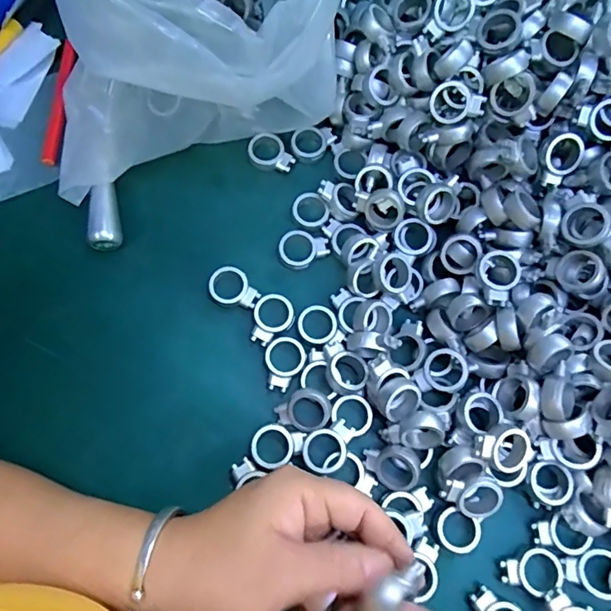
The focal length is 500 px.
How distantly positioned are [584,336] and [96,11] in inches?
12.78

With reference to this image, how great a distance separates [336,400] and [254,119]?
207 mm

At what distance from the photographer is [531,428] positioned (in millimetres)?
292

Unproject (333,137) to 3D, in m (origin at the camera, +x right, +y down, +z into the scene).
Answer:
(0.020, -0.122, 0.361)

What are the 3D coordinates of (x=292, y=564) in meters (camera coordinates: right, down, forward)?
(-0.006, 0.113, 0.217)

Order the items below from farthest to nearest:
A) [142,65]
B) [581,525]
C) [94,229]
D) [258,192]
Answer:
[258,192], [94,229], [581,525], [142,65]

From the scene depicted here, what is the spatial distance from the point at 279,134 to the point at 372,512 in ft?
0.829

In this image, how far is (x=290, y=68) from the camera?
0.260 meters

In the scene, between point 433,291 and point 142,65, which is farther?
point 433,291

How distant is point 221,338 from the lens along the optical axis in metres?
0.327

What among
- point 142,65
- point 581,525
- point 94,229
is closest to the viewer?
point 142,65

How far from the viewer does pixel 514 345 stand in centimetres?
29.5

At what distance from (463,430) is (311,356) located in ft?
0.336

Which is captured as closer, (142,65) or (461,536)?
(142,65)

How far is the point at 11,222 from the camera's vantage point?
341mm

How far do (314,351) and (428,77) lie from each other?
193mm

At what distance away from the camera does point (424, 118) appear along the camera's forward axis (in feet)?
1.070

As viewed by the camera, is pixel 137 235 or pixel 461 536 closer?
pixel 461 536

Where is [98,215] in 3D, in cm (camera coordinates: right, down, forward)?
(-13.6, -5.9, 32.5)

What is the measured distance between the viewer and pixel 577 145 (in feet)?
1.044

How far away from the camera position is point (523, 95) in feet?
1.023

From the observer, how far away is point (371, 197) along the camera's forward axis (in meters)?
0.329

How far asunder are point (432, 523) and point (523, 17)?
1.056 feet
